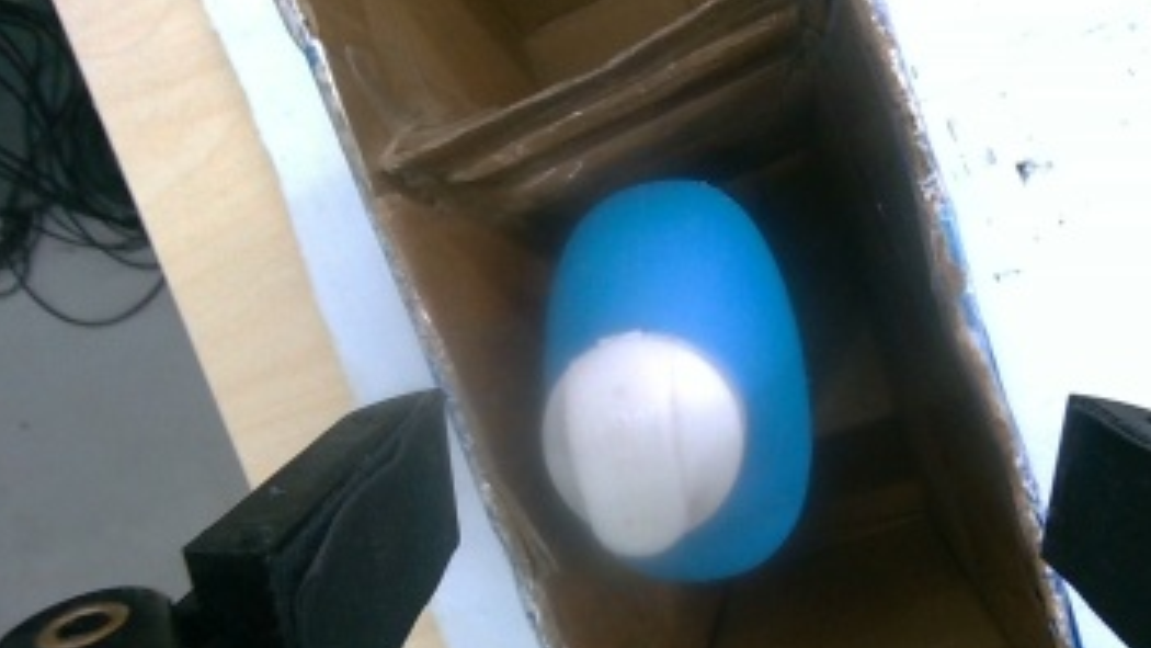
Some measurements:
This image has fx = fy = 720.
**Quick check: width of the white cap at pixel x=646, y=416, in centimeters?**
3.1 centimeters

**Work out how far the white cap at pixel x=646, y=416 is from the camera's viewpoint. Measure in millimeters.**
106 millimeters

